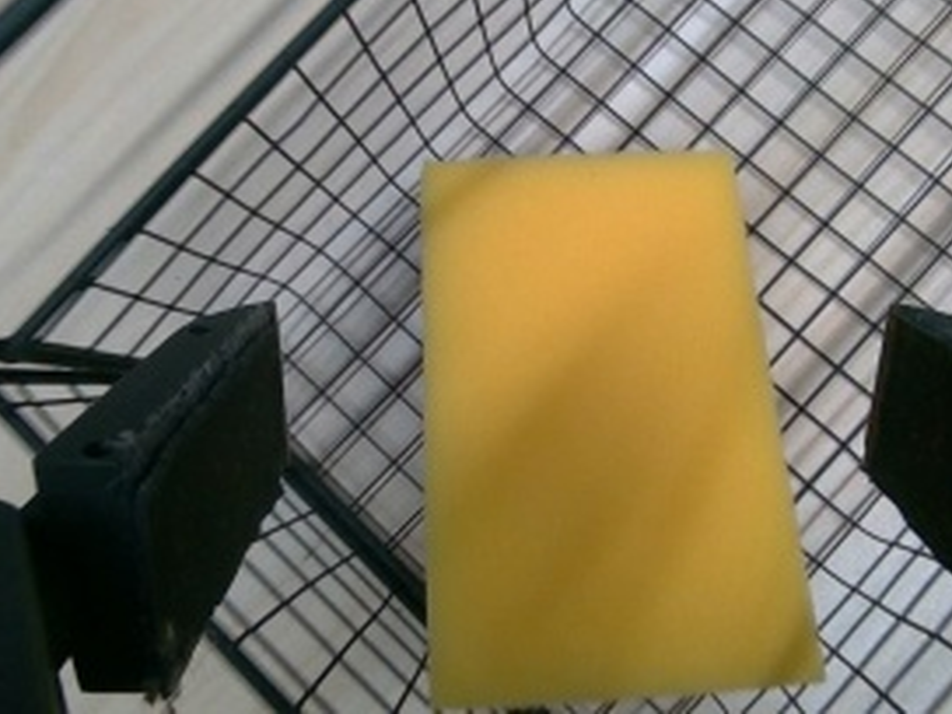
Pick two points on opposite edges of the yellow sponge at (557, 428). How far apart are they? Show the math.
True span ≈ 6.6 cm
Endpoints: (427, 434), (774, 419)
Apparent span = √((774 - 427)² + (434 - 419)²) = 347 px
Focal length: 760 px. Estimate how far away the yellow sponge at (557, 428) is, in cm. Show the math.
Depth = focal length × true span / apparent span = 760 × 6.6 / 347 = 14.5 cm
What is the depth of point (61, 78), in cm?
21.6
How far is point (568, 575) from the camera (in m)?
0.135
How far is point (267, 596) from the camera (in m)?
0.189
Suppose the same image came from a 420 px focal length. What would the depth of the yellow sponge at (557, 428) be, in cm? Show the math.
Depth = focal length × true span / apparent span = 420 × 6.6 / 347 = 8.0 cm
